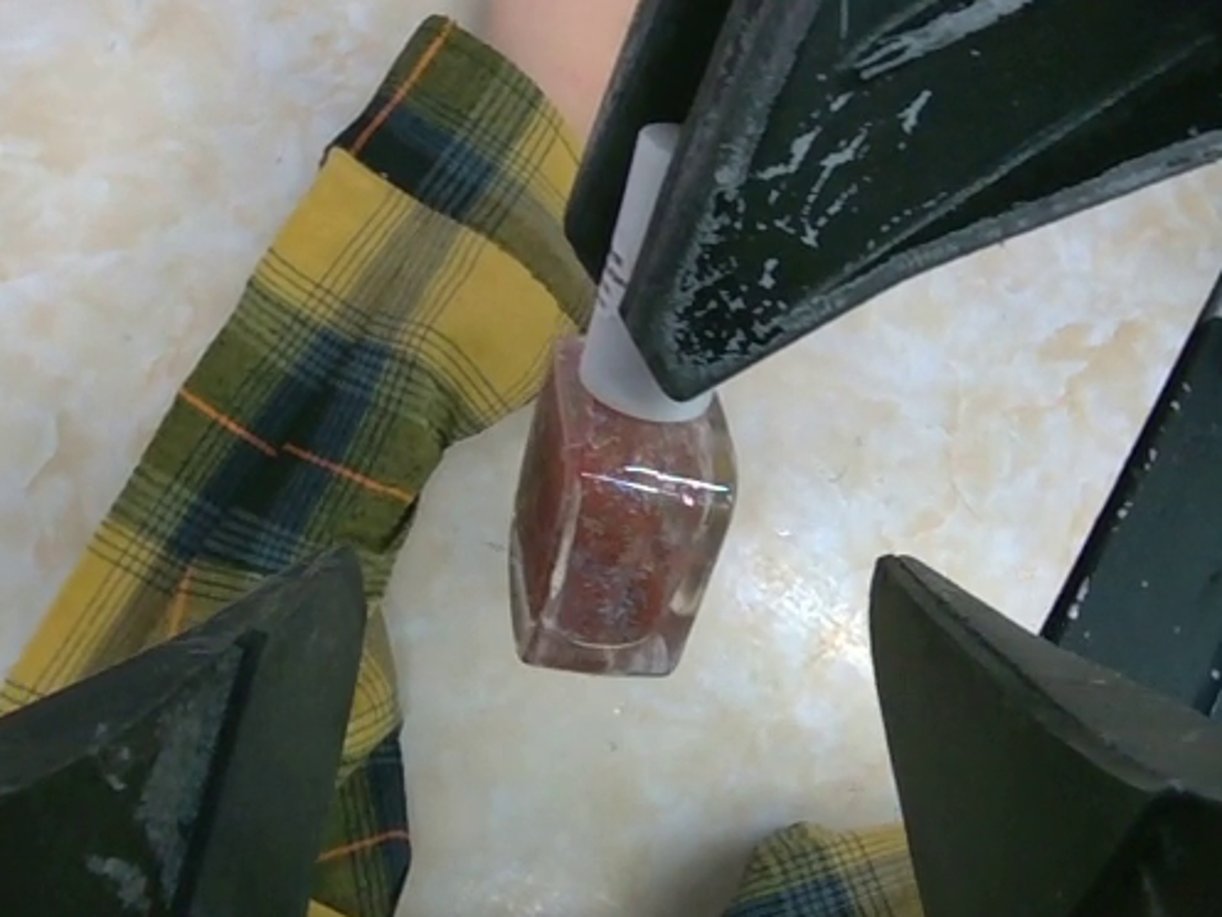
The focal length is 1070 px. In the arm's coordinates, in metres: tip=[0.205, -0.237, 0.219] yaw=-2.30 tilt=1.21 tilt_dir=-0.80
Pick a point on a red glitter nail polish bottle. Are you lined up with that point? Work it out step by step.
Red glitter nail polish bottle: at (622, 521)
Going straight down, the gripper lands at: (608, 584)
Gap right in the picture: about -0.003 m
Gap up in the picture: about 0.001 m
Picture right, in the arm's axes = (cos(yaw), sin(yaw)) = (cos(-2.30), sin(-2.30)) = (-0.666, -0.746)
Picture up, in the arm's axes = (-sin(yaw), cos(yaw)) = (0.746, -0.666)
Move = gap right * picture right + gap up * picture up = -0.003 * (-0.666, -0.746) + 0.001 * (0.746, -0.666) = (0.003, 0.002) m
New position = tip + move = (0.205, -0.237) + (0.003, 0.002) = (0.208, -0.235) m
Length of the move = sqrt(0.003^2 + 0.002^2) = 0.004 m
Lined up (within 0.02 m)? 0.004 < 0.02, so yes
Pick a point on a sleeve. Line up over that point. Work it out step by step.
Sleeve: at (311, 383)
Going straight down, the gripper lands at: (608, 584)
Gap right in the picture: about -0.062 m
Gap up in the picture: about 0.090 m
Picture right, in the arm's axes = (cos(yaw), sin(yaw)) = (cos(-2.30), sin(-2.30)) = (-0.666, -0.746)
Picture up, in the arm's axes = (-sin(yaw), cos(yaw)) = (0.746, -0.666)
Move = gap right * picture right + gap up * picture up = -0.062 * (-0.666, -0.746) + 0.090 * (0.746, -0.666) = (0.108, -0.014) m
New position = tip + move = (0.205, -0.237) + (0.108, -0.014) = (0.313, -0.251) m
Length of the move = sqrt(0.108^2 + (-0.014)^2) = 0.109 m
Lined up already (within 0.02 m)? 0.109 >= 0.02, so no
